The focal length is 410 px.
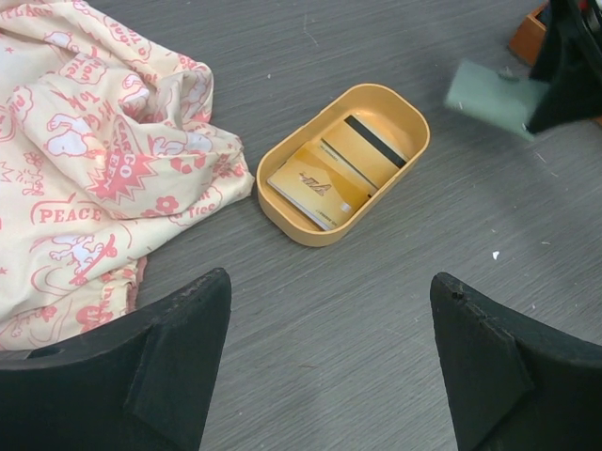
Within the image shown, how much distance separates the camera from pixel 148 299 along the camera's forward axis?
363mm

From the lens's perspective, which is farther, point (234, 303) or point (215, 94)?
point (215, 94)

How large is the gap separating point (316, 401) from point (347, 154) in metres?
0.242

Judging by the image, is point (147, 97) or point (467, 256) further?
point (467, 256)

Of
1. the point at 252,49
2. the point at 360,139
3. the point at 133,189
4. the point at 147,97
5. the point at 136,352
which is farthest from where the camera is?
the point at 252,49

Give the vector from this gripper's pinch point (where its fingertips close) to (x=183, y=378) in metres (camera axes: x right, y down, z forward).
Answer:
(-0.040, 0.020, -0.044)

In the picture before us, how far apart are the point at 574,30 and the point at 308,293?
321 millimetres

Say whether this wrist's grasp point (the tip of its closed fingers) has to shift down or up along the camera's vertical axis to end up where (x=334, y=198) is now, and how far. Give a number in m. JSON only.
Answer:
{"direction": "up", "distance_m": 0.045}

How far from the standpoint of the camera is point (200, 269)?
1.239 ft

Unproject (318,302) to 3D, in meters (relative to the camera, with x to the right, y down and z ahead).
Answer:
(0.017, 0.071, 0.374)

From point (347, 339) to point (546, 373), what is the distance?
309 mm

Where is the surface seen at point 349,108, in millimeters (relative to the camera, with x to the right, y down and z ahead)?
(54, -128, 442)

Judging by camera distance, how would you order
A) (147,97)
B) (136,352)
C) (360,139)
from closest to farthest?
(136,352) → (147,97) → (360,139)

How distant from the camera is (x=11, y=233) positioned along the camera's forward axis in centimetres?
33.3

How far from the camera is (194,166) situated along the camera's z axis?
337 mm

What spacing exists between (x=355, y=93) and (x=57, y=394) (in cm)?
41.5

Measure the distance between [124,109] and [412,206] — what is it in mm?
282

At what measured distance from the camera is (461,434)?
0.356 feet

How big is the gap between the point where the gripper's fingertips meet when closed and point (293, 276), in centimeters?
23.5

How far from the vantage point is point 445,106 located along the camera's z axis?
0.482 meters

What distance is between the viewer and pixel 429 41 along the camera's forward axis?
1.718 ft

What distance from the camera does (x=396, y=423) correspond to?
338 millimetres

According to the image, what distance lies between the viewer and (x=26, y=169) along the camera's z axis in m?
0.351

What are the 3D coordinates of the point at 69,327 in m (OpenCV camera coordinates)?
(-0.177, 0.079, 0.326)

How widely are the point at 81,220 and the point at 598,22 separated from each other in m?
0.447

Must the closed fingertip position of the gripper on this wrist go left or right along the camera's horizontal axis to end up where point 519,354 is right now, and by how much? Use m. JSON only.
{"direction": "right", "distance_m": 0.031}

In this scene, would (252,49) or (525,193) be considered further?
(252,49)
